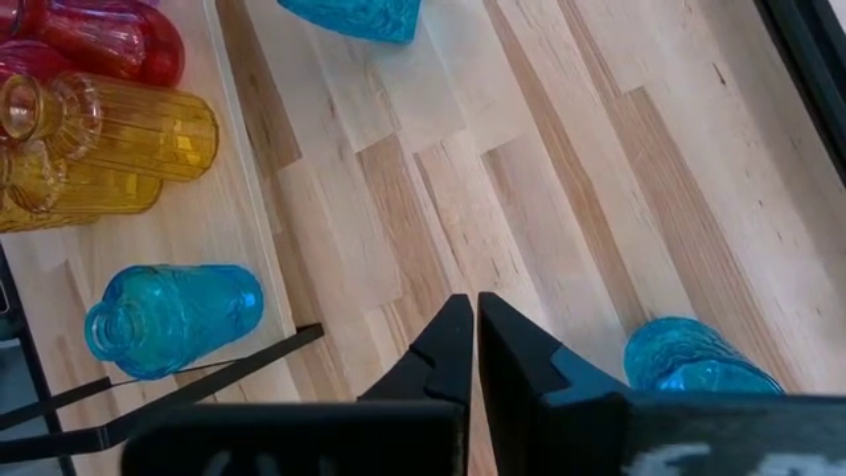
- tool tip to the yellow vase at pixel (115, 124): 10.4 inches
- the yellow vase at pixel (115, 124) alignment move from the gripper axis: left 8.0 inches, up 1.2 inches
